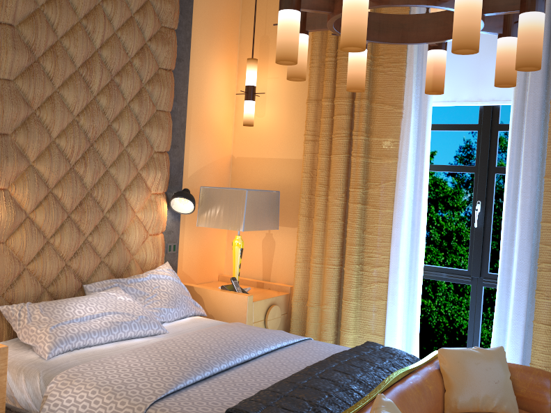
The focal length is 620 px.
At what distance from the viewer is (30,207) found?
3414 millimetres

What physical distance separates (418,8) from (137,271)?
8.70ft

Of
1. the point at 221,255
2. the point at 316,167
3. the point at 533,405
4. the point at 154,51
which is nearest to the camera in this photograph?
the point at 533,405

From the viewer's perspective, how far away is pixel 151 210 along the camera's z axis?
4268 millimetres

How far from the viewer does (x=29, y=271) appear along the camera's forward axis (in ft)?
11.4

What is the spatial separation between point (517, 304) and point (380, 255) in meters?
0.93

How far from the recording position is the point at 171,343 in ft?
10.5

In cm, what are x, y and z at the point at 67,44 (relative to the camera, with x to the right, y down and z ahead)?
(-122, -95, 355)

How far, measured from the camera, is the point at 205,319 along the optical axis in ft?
13.8

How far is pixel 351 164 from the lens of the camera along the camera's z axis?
447 cm

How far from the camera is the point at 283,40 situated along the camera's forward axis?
93.2 inches

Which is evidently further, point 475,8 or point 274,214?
point 274,214

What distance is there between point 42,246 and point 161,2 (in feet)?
6.08

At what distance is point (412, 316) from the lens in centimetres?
436

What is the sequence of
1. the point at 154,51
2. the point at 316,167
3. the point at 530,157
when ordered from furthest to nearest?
1. the point at 316,167
2. the point at 154,51
3. the point at 530,157

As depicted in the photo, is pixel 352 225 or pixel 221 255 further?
pixel 221 255

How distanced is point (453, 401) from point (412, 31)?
1797mm

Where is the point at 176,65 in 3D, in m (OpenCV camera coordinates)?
(-0.72, -1.02, 4.45)

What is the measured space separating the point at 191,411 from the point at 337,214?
229 cm

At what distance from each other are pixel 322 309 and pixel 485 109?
1.84 m

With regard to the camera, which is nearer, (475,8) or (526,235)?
(475,8)

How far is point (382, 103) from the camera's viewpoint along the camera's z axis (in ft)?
14.4

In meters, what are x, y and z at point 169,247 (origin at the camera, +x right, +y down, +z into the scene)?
(-0.78, 0.30, 4.53)
